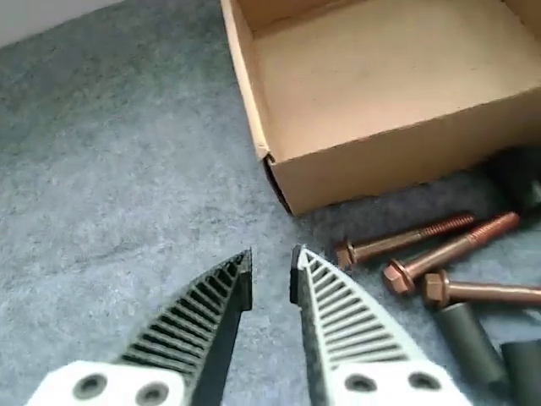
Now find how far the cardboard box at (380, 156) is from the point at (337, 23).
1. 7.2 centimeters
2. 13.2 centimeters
2
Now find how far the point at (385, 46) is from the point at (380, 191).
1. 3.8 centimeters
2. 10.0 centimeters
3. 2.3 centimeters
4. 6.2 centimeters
2
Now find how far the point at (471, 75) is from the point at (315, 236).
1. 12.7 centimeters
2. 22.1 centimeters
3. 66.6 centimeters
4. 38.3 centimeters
1
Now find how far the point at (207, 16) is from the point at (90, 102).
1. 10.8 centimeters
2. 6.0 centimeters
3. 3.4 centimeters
1
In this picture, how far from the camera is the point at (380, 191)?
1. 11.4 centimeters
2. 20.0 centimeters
2
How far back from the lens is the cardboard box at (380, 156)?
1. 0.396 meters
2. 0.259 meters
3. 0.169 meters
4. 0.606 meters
3
